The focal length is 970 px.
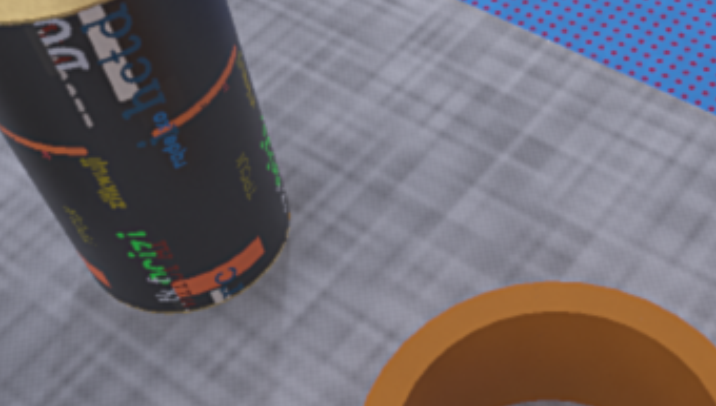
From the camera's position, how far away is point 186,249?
27.6cm

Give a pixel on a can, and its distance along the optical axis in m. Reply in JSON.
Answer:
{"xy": [106, 57], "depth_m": 0.223}

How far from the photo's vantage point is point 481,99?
0.345 meters

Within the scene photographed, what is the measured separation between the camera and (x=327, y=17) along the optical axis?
381 mm

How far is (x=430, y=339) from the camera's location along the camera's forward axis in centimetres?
23.1
